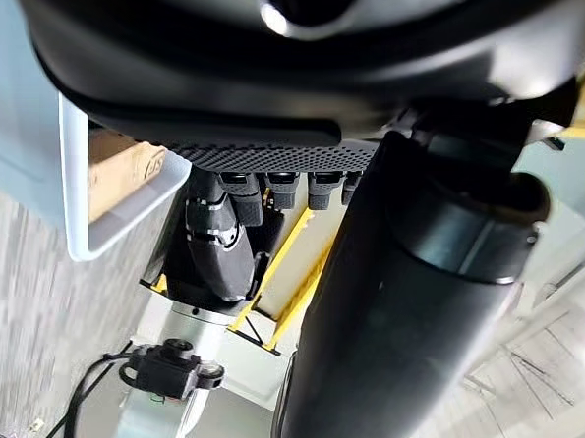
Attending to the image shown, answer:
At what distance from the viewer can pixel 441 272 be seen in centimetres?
5.8

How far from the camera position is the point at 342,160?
0.304 feet

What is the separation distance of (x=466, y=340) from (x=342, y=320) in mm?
27

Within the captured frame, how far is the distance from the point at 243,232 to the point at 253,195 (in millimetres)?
63

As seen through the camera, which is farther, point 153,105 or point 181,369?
point 181,369

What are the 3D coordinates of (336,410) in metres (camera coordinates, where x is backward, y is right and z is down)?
(-0.079, 0.012, 0.052)

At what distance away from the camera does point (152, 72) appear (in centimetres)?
5.4

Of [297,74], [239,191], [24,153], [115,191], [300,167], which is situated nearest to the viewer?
[297,74]

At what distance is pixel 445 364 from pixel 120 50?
0.089 m

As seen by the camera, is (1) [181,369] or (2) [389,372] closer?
(2) [389,372]

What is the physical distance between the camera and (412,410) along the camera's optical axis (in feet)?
0.238

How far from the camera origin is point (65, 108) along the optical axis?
1.303 ft

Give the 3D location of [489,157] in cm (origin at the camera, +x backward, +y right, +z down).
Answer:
(-5.3, 3.6, -1.1)

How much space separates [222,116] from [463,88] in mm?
45

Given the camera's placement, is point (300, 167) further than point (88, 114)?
Yes

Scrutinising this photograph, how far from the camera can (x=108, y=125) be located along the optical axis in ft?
0.227

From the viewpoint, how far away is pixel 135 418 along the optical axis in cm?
24.2

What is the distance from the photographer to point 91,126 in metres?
0.562

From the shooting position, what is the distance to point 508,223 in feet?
0.170

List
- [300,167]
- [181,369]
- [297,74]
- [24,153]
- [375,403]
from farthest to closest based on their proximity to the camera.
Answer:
1. [24,153]
2. [181,369]
3. [300,167]
4. [375,403]
5. [297,74]

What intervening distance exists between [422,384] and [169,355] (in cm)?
23.1

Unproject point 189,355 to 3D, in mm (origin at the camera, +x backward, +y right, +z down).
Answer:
(-250, -86, 114)

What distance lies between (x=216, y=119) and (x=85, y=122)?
1.430 feet
